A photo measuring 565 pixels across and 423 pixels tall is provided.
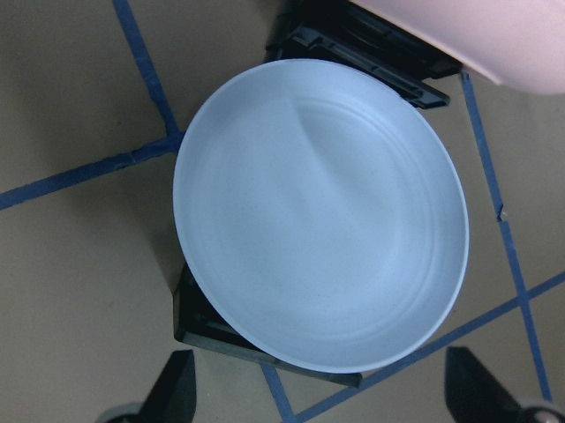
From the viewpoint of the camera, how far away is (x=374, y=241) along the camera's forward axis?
11.68 inches

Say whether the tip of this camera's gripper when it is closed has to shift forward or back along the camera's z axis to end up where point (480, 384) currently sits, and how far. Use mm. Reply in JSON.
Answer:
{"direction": "back", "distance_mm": 41}

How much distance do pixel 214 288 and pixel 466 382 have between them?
145 mm

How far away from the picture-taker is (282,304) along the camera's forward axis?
0.892ft

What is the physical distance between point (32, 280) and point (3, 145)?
88 mm

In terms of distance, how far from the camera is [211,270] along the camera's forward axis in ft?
0.809

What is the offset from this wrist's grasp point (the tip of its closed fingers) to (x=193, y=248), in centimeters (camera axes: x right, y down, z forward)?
(-6.5, -3.7, 7.5)

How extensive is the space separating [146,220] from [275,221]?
0.292 ft

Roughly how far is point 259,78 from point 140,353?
0.676ft

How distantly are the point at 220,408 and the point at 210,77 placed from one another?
24.5 centimetres

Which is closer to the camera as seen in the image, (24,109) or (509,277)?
(24,109)

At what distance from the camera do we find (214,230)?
0.260 m

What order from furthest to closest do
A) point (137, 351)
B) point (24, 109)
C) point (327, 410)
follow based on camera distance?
1. point (327, 410)
2. point (137, 351)
3. point (24, 109)

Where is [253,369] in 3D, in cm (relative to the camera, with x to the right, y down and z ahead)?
(-2.4, 12.1, 31.5)

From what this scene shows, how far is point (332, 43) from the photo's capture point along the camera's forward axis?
241mm

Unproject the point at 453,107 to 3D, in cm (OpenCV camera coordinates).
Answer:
(14.1, -8.9, 34.4)

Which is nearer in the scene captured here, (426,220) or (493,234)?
(426,220)

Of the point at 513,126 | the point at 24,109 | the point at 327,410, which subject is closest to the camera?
the point at 24,109

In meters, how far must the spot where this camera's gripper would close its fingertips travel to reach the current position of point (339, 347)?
0.100

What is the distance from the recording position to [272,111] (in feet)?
0.897

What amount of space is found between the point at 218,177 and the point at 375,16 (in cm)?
13.8

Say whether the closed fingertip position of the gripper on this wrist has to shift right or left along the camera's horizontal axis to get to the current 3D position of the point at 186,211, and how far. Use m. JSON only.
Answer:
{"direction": "left", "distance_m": 0.069}

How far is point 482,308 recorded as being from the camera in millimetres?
371

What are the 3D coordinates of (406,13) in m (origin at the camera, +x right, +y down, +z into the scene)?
(0.052, -0.085, 0.174)

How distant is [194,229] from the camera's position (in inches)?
9.59

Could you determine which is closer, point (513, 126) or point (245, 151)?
point (245, 151)

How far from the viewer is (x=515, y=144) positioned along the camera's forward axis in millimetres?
364
